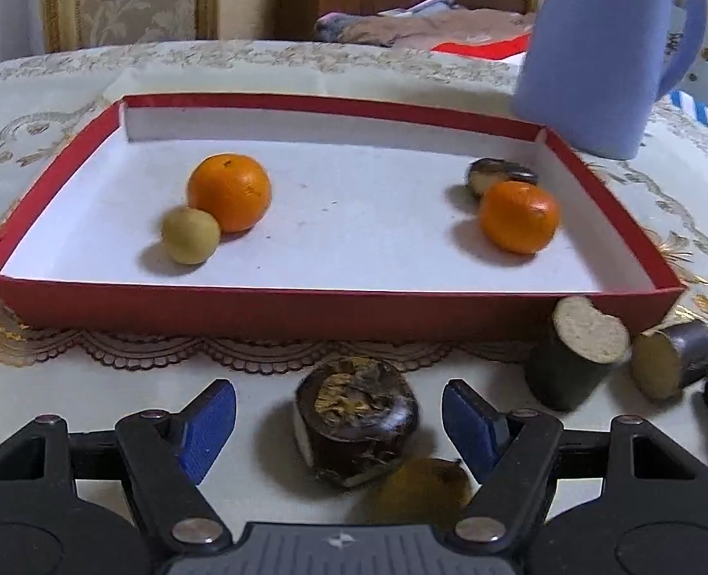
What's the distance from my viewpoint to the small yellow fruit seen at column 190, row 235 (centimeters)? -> 20.5 centimetres
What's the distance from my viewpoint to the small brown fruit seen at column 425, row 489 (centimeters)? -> 12.8 centimetres
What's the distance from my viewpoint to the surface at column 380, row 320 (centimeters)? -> 18.2 centimetres
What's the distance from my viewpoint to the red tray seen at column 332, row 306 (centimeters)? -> 17.3 centimetres
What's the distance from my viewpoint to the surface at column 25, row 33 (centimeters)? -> 66.7 centimetres
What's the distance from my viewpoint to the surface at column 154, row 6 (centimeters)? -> 79.8 centimetres
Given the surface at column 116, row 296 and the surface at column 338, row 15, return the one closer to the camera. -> The surface at column 116, row 296
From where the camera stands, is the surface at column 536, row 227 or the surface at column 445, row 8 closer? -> The surface at column 536, row 227
